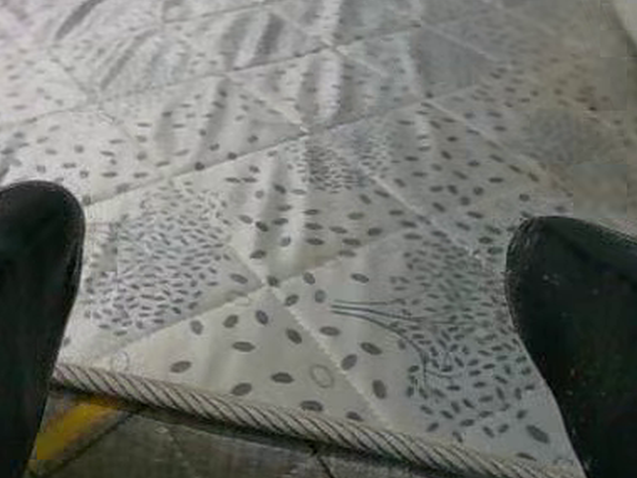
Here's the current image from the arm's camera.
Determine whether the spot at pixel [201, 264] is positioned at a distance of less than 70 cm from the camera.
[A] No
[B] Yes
B
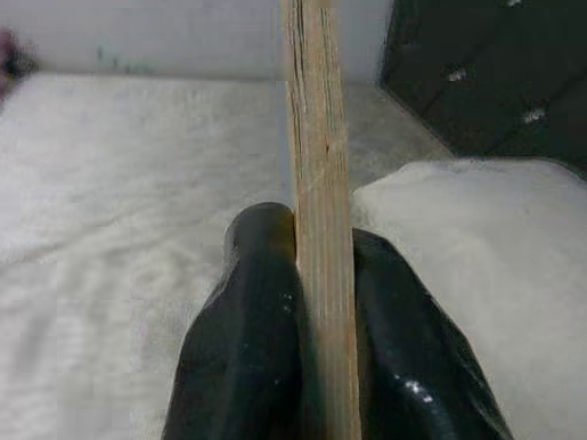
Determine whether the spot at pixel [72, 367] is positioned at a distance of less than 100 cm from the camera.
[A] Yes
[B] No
A
